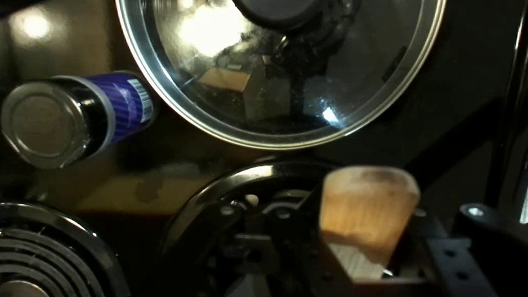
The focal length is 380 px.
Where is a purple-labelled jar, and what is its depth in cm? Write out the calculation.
Location: (70, 114)
Edges: (63, 75), (94, 153)
Size in pixels = sqrt((94 - 63)^2 + (153 - 75)^2) = 84 px
True size ≈ 4.2 cm
Depth = focal length * true size / size in pixels = 380 * 4.2 / 84 = 19.0 cm
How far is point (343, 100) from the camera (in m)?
0.280
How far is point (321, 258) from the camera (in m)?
0.097
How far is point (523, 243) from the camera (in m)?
0.107
